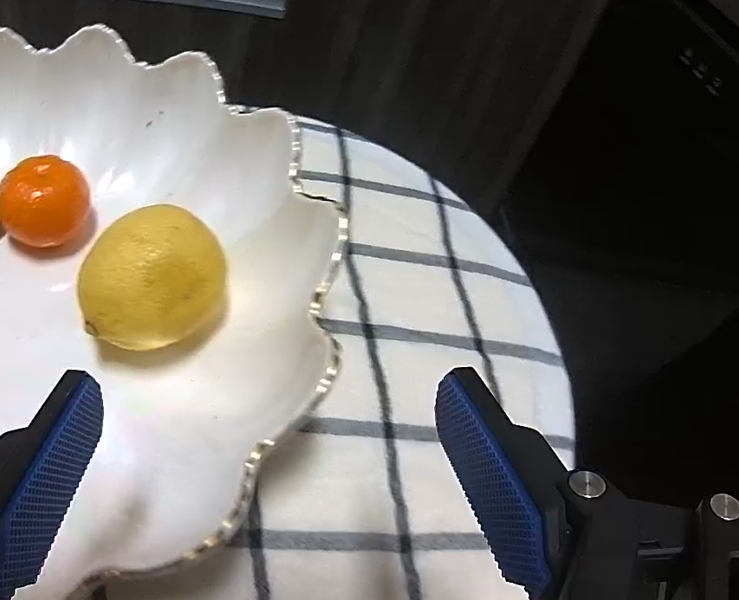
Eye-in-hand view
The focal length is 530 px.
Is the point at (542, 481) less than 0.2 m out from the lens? yep
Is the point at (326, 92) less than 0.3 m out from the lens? nope
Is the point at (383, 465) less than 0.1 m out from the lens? nope
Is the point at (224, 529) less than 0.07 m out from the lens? nope
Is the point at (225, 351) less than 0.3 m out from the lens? yep
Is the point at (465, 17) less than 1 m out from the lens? yep
